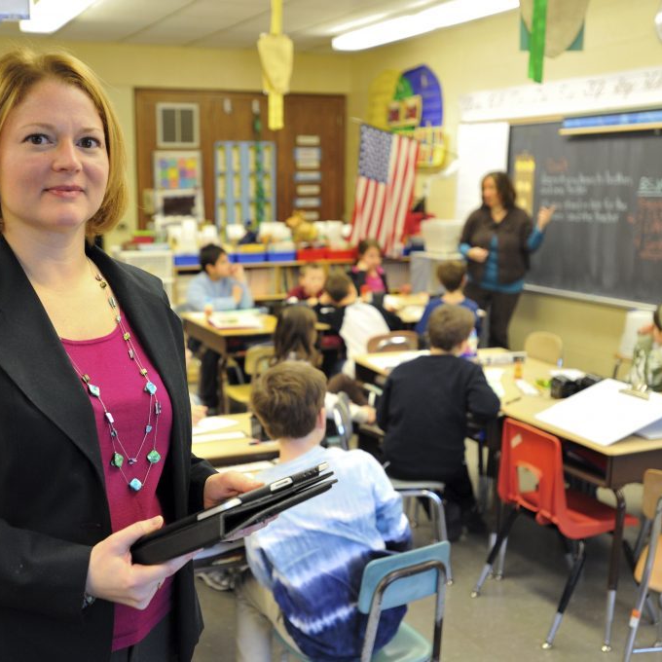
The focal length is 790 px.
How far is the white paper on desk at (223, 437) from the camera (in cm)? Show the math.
Opposite edges: (192, 439), (246, 434)
Actual size ~ 21.8 cm
Size in pixels = sqrt((246 - 192)**2 + (439 - 434)**2) = 54 px
Depth = focal length * actual size / size in pixels = 790 * 21.8 / 54 = 318.9 cm
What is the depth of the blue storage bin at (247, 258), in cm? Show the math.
Opposite edges: (228, 257), (266, 256)
Actual size ~ 35.3 cm
Size in pixels = sqrt((266 - 228)**2 + (257 - 256)**2) = 38 px
Depth = focal length * actual size / size in pixels = 790 * 35.3 / 38 = 733.9 cm
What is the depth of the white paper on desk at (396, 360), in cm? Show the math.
Opposite edges: (366, 357), (429, 353)
Actual size ~ 34.3 cm
Size in pixels = sqrt((429 - 366)**2 + (357 - 353)**2) = 63 px
Depth = focal length * actual size / size in pixels = 790 * 34.3 / 63 = 430.1 cm
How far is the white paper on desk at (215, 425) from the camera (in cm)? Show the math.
Opposite edges: (192, 428), (237, 422)
Actual size ~ 19.1 cm
Size in pixels = sqrt((237 - 192)**2 + (428 - 422)**2) = 45 px
Depth = focal length * actual size / size in pixels = 790 * 19.1 / 45 = 335.3 cm
